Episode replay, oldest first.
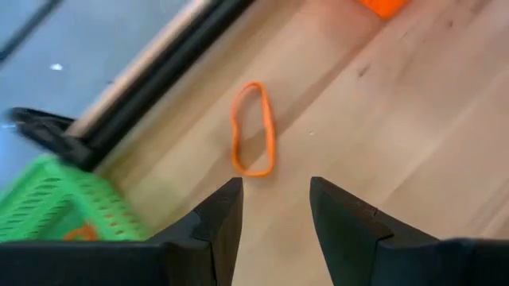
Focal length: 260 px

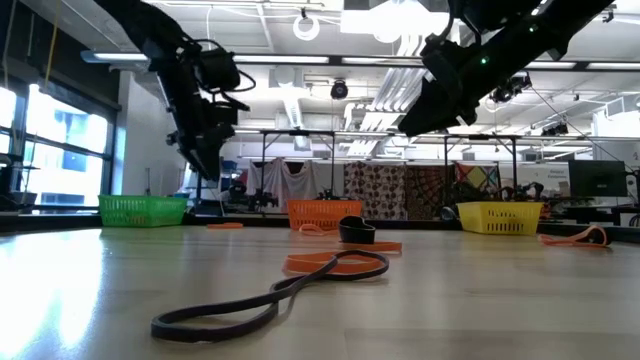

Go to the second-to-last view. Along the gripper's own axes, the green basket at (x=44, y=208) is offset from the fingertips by 17.0 centimeters left, 5.5 centimeters down and 6.7 centimeters forward.
